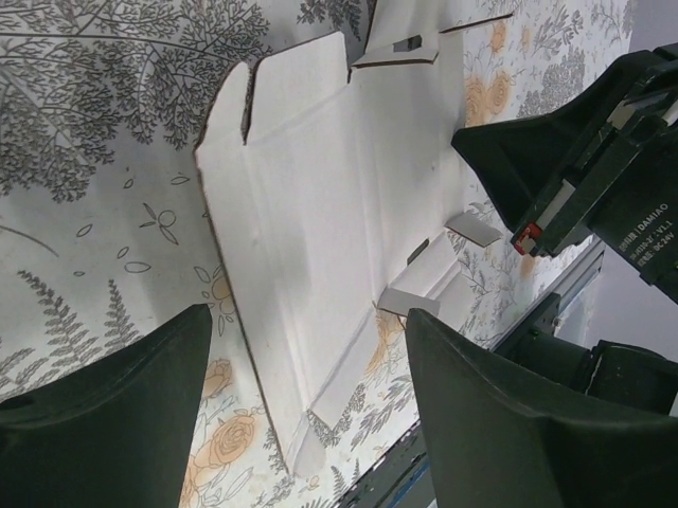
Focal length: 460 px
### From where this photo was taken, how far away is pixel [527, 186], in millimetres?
around 255 mm

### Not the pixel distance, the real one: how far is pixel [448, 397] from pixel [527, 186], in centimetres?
around 18.1 cm

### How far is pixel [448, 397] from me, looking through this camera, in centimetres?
around 10.8 cm

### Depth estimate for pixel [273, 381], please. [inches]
around 8.7 in

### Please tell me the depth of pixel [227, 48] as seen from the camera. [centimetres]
around 16.8 cm

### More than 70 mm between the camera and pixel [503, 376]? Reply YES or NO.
YES

